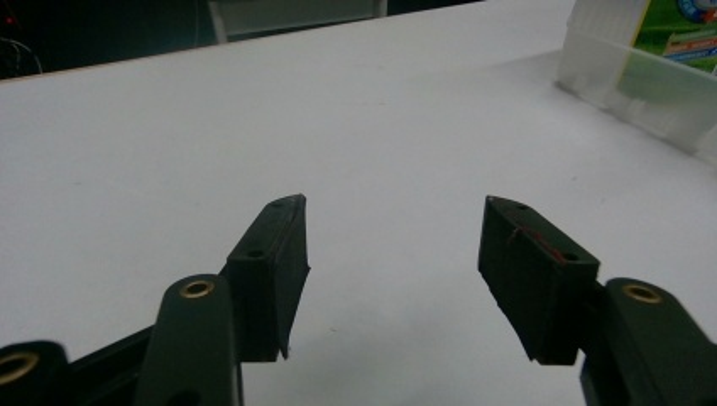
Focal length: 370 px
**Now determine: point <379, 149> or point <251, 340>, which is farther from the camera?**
point <379, 149>

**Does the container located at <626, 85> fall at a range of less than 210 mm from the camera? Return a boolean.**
False

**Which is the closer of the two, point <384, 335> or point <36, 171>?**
point <384, 335>

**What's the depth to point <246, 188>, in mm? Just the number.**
228

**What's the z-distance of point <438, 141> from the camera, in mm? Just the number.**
269

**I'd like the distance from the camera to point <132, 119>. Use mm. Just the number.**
283

